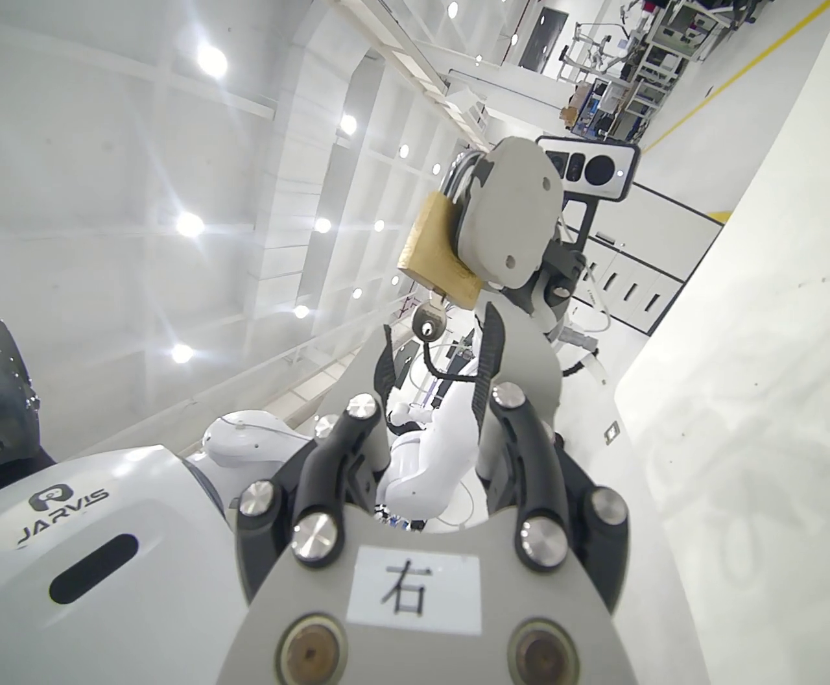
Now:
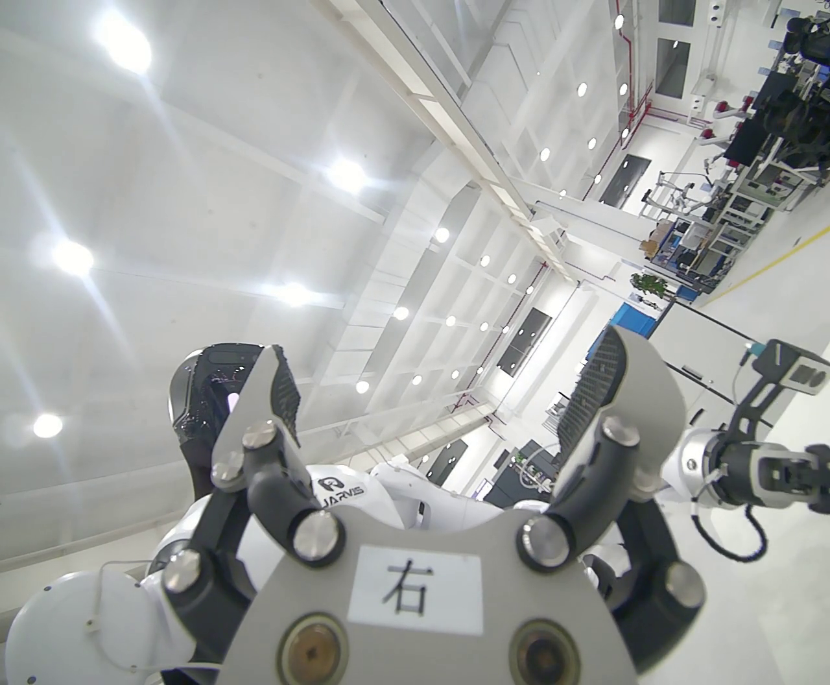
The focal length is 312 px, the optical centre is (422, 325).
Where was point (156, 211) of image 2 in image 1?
out of view
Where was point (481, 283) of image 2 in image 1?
[405, 178]
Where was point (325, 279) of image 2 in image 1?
[220, 201]
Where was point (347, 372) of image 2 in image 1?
[281, 300]
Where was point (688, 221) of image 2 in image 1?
[605, 81]
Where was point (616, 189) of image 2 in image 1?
[535, 51]
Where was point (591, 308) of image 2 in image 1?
hidden
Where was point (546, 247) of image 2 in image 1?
[467, 127]
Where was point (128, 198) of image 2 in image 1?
out of view
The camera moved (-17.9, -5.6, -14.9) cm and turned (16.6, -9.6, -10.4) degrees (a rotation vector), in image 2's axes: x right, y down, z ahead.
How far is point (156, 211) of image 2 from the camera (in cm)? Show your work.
Same point in image 1: out of view, so can't triangulate
Estimated depth ≈ 258.0 cm
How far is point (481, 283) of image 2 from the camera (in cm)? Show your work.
Same point in image 1: (405, 178)
Lens distortion: small
With the camera's turn undone = (405, 178) rotated by (-16.6, 9.6, 10.4) degrees = (474, 280)
Shift in x = 474 − 481 = -7 px, too small to triangulate
Estimated depth ≈ 636.9 cm
